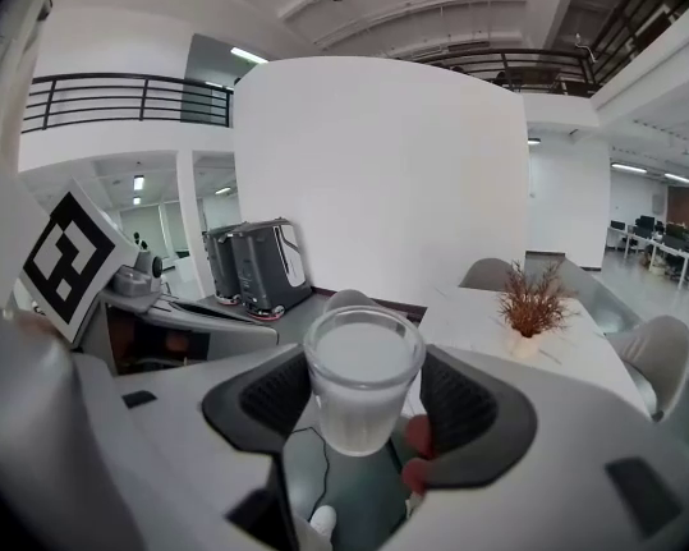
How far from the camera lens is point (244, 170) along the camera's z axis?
108.85 inches

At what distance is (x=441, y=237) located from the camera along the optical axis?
5.194 feet

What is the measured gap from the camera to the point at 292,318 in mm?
2175

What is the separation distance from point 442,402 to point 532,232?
509.1cm

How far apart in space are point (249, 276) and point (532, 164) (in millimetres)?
5454

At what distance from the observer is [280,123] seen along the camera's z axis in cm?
209.7

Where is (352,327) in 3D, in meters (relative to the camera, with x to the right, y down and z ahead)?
(0.004, 0.027, 0.097)

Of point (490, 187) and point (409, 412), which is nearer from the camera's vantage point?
point (409, 412)

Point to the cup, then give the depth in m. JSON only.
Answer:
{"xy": [362, 371], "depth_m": 0.079}

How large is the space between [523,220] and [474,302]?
1.162 meters

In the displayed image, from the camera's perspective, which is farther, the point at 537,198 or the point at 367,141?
the point at 537,198

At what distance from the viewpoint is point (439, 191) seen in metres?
1.449

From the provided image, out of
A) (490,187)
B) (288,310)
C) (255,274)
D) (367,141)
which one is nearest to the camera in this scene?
(490,187)

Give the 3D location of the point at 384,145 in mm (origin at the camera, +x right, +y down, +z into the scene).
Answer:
(357, -1218, 1541)

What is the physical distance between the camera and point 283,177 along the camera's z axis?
2342 mm

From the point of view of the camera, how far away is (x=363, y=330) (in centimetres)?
9.6

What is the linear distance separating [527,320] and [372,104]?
6.834 feet

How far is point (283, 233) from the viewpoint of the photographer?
2.181m
